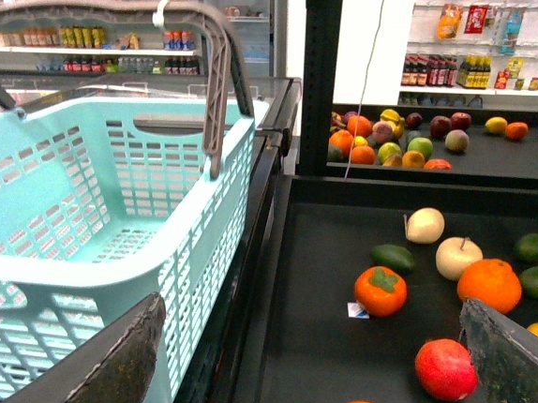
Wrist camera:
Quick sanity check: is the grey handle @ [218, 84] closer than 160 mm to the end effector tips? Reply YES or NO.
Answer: NO
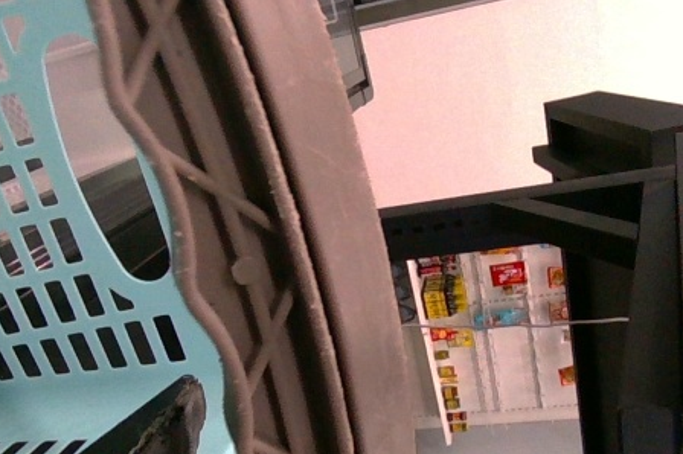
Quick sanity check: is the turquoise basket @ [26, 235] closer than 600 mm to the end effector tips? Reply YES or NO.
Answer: YES
